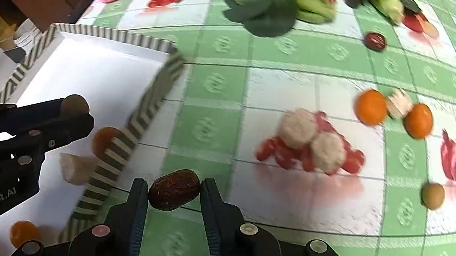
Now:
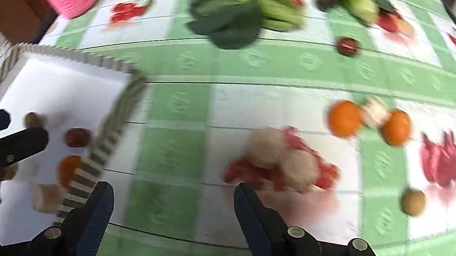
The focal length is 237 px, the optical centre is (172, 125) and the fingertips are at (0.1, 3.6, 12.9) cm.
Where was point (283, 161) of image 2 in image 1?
[314, 143]
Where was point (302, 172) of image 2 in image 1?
[331, 155]
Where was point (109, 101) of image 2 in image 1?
[147, 79]
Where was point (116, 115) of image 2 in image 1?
[154, 92]
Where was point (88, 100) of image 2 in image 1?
[125, 77]
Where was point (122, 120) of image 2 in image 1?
[159, 97]
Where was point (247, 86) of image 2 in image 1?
[280, 72]
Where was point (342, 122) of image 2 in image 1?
[369, 111]
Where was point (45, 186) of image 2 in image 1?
[78, 157]
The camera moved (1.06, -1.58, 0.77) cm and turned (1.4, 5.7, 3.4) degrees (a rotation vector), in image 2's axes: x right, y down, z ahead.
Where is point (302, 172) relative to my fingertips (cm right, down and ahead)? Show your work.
In image 1: (331, 155)
Lens distortion: too large to triangulate
Estimated depth ≈ 14.7 cm
Right of the camera ≈ 9.2 cm
Down from the camera ≈ 3.4 cm
From the fingertips = (right, down, depth) − fingertips = (9.2, 3.4, 14.7) − (0.1, 3.6, 12.9) = (9.1, -0.2, 1.8) cm
Between the fingers? no
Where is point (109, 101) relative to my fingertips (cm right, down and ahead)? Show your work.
In image 1: (147, 79)
Lens distortion: small
Without the rotation = (147, 79) rotated by (-1.4, -5.7, -3.4) degrees = (120, 87)
Disparity in y = 87 − 101 = -14 px
Pixels from centre = 87 − 125 = -38 px
Depth = (focal length × move down − pixels from centre × move ahead) ÷ disparity = (237 × (-1.58) − (-38) × 0.77) ÷ (-14) = (-374.46 − (-29.26)) ÷ (-14) = -345.2 ÷ (-14) = 24.7 cm
Right of the camera ≈ -6.7 cm
Down from the camera ≈ -2.5 cm
From the fingertips = (right, down, depth) − fingertips = (-6.7, -2.5, 24.7) − (0.1, 3.6, 12.9) = (-6.8, -6.1, 11.8) cm
Between the fingers? no
